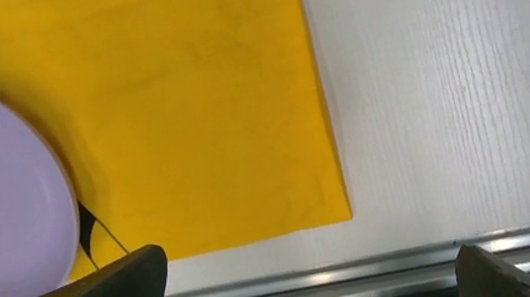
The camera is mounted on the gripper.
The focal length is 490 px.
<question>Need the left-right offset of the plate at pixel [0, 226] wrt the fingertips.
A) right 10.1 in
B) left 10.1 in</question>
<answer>B</answer>
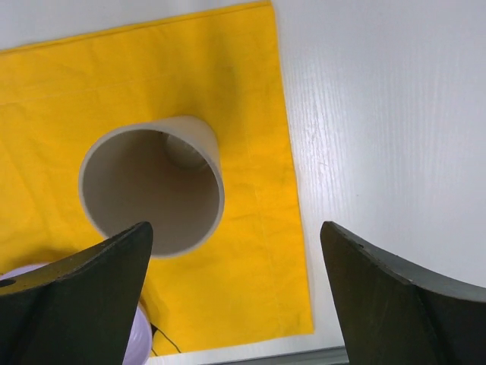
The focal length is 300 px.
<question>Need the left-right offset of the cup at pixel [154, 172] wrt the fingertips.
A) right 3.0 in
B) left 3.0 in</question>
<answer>B</answer>
